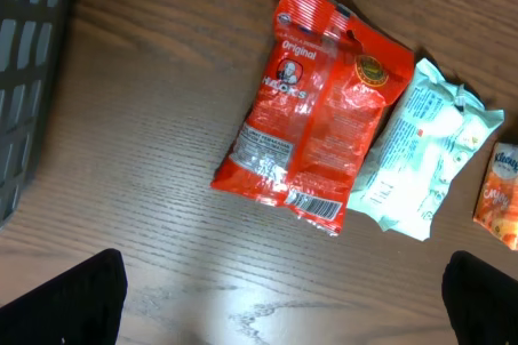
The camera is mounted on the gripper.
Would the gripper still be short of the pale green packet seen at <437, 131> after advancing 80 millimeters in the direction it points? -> Yes
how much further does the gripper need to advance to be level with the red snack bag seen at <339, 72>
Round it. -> ~18 centimeters
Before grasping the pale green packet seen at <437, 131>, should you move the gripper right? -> Yes
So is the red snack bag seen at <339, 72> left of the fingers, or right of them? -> Right
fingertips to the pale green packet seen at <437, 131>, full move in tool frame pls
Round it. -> Right by 12 centimeters / down by 5 centimeters / forward by 19 centimeters
